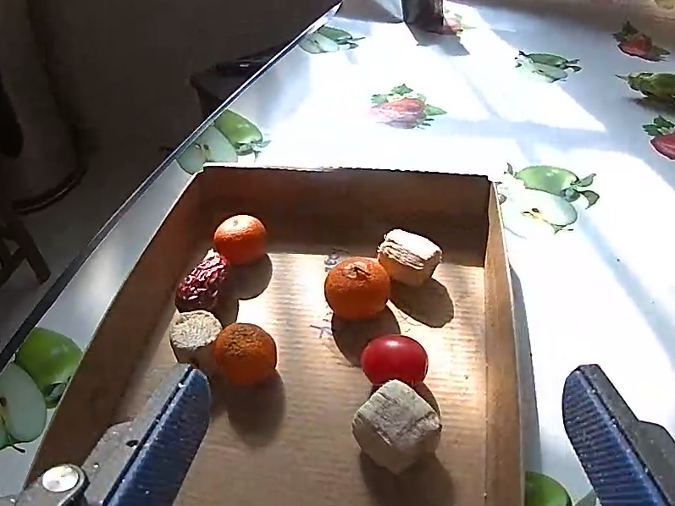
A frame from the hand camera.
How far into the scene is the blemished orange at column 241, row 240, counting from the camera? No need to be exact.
Relative to the camera, the blemished orange at column 241, row 240 sits at a depth of 308 millimetres.
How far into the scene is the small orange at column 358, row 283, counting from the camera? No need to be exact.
Relative to the camera, the small orange at column 358, row 283 sits at a depth of 270 millimetres.
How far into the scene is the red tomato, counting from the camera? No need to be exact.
Relative to the camera, the red tomato sits at a depth of 237 millimetres.
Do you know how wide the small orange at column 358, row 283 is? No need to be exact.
A grasp on the small orange at column 358, row 283 requires a jaw opening of about 35 millimetres.
